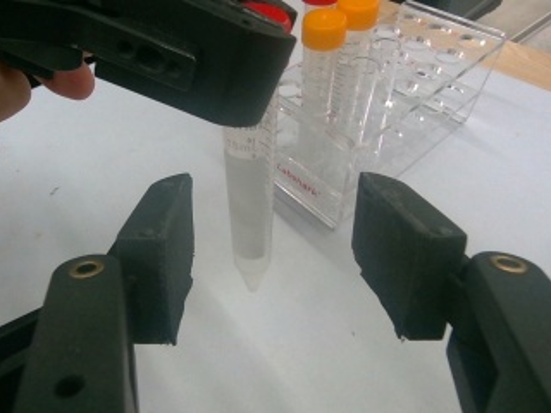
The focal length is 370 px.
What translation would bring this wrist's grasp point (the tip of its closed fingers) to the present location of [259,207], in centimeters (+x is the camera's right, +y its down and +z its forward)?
(-0.6, -0.8, 1.5)

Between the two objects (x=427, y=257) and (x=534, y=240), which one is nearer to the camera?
(x=427, y=257)

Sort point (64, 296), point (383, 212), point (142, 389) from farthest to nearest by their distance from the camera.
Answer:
1. point (142, 389)
2. point (383, 212)
3. point (64, 296)

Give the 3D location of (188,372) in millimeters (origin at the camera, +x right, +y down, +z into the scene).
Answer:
(-46, 87, 192)

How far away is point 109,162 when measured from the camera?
0.950 ft

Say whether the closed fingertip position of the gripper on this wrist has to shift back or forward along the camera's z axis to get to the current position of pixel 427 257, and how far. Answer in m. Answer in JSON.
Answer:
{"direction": "back", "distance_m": 0.034}

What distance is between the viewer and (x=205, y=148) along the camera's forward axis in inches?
11.77

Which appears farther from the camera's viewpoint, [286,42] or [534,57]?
[534,57]

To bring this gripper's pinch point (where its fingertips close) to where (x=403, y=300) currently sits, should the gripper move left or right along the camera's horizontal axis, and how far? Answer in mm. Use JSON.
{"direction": "right", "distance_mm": 28}

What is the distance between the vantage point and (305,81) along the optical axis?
0.20 meters

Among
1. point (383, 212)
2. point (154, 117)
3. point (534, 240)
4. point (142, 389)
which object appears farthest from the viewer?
point (154, 117)

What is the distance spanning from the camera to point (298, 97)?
224 mm

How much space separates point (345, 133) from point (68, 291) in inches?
6.55

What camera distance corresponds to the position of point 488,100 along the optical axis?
330 mm

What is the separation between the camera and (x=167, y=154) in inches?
11.62

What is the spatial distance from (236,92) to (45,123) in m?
0.31

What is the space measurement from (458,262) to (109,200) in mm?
245

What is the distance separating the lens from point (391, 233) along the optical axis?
0.09 meters

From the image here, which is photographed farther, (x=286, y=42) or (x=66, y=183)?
(x=66, y=183)

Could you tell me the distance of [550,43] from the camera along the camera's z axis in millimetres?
1701

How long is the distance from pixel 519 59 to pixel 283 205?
32.4 centimetres

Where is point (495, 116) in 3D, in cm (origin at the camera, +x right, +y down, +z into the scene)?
(17.8, -7.4, 31.7)

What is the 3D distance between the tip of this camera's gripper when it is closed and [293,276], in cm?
12.0

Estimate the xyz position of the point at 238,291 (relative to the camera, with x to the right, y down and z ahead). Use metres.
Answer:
(-0.022, 0.051, 0.221)

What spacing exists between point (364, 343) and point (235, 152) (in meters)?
0.14

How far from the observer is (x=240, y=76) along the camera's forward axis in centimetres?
8.1
